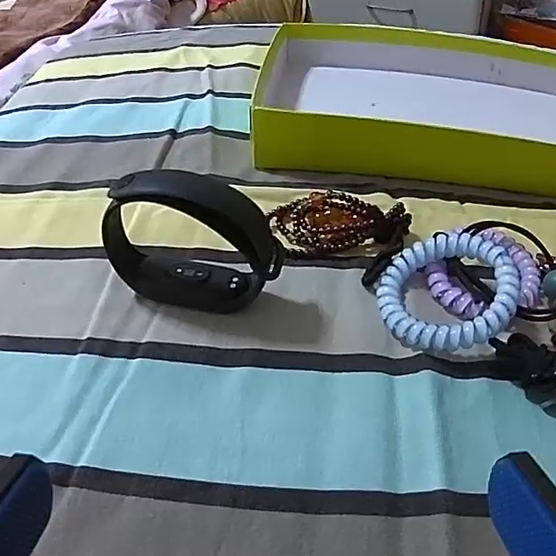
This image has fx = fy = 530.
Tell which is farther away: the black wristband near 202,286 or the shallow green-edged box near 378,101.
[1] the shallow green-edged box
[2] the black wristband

[1] the shallow green-edged box

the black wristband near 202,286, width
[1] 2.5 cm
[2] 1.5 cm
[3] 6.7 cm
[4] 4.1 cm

[3] 6.7 cm

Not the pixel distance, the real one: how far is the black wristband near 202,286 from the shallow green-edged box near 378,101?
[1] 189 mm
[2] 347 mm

[1] 189 mm

